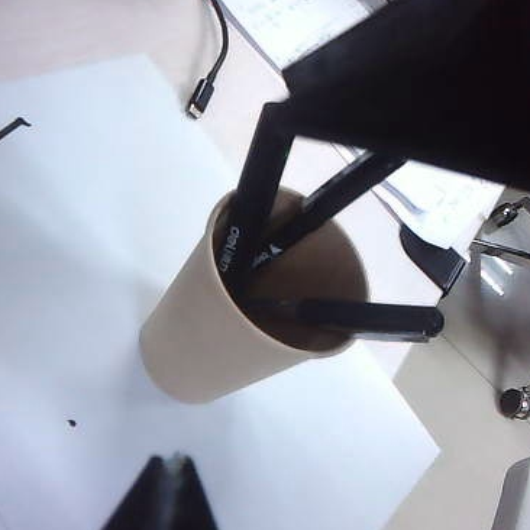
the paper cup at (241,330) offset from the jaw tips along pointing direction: 12 cm
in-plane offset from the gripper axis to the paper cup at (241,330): right by 1 cm, down by 7 cm
